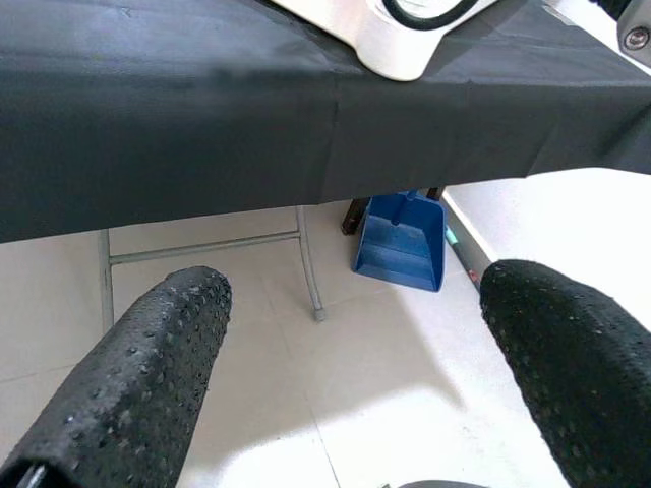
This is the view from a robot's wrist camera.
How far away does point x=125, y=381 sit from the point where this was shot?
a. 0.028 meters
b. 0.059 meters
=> b
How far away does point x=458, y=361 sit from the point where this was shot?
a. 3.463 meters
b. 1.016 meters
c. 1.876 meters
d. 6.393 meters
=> b
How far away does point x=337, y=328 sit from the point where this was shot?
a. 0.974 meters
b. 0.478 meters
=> a
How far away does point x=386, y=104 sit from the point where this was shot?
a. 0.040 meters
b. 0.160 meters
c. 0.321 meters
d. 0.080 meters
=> c
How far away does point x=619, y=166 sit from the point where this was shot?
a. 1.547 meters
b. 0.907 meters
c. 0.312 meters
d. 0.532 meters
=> d
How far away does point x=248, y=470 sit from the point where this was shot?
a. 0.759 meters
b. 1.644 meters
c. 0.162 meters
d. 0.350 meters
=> a
